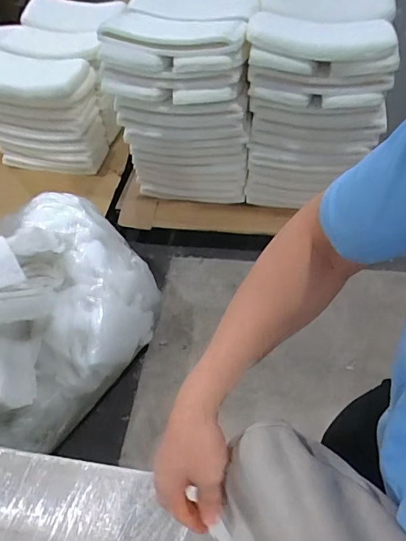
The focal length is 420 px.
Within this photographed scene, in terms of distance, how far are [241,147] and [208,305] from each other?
604 mm

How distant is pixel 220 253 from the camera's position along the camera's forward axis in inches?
71.67

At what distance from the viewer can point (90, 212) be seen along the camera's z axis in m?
1.49

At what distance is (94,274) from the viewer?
1378 millimetres

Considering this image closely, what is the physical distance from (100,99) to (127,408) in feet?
4.37

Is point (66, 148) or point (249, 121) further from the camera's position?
point (66, 148)

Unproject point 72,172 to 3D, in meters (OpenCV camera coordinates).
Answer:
(-0.588, -0.441, 2.054)

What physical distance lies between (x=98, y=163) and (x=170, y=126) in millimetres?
555

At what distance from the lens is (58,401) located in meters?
1.22

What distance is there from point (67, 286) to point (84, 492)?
32.93 inches

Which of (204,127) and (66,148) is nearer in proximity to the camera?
(204,127)

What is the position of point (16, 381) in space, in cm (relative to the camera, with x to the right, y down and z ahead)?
(-49.5, 29.8, 116.0)

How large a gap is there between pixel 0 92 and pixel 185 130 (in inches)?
32.97

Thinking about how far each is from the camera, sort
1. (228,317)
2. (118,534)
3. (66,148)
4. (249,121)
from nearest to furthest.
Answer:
(228,317), (118,534), (249,121), (66,148)

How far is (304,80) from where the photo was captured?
133.5cm

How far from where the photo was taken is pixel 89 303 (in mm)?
1312

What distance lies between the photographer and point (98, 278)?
1.38 metres

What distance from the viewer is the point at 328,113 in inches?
54.78

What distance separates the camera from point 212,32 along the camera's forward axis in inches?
54.86

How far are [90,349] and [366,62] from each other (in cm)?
117.8

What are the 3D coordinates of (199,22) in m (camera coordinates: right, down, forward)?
(-0.007, -0.794, 1.451)

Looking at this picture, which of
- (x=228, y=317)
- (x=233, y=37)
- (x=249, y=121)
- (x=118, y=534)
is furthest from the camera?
(x=249, y=121)

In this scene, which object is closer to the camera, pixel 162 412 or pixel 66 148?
pixel 162 412
